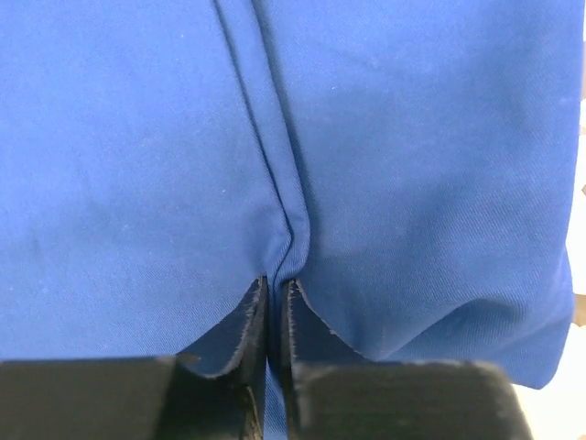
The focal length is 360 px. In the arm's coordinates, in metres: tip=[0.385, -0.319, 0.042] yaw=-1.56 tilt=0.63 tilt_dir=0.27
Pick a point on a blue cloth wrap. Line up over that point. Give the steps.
Blue cloth wrap: at (412, 165)
Where the gripper would land: (279, 281)
Offset right in the image: about 0.048 m
Offset up in the image: about 0.049 m
Image right, in the arm's axes = (cos(yaw), sin(yaw)) = (cos(-1.56), sin(-1.56)) = (0.011, -1.000)
Image up, in the arm's axes = (-sin(yaw), cos(yaw)) = (1.000, 0.011)
Move = offset right * image right + offset up * image up = 0.048 * (0.011, -1.000) + 0.049 * (1.000, 0.011) = (0.050, -0.047) m
New position = tip + move = (0.385, -0.319) + (0.050, -0.047) = (0.435, -0.366) m
Length of the move = sqrt(0.050^2 + (-0.047)^2) = 0.069 m
Lined up already (within 0.02 m)? 0.069 >= 0.02, so no
